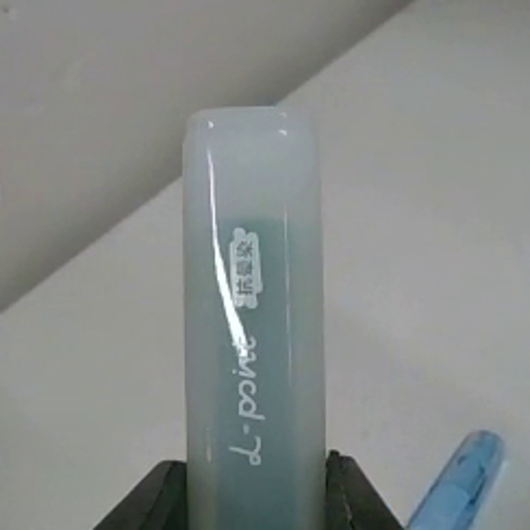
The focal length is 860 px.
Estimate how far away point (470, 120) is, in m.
0.615
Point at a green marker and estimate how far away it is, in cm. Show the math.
Pixel: (255, 283)
Endpoints: (187, 461), (324, 459)
Size in the image = √((324 - 187)² + (461 - 459)²) = 137 px
True size ≈ 2.2 cm
Depth = focal length × true size / size in the image = 860 × 2.2 / 137 = 13.8 cm
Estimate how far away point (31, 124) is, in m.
0.642
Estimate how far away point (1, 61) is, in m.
0.611
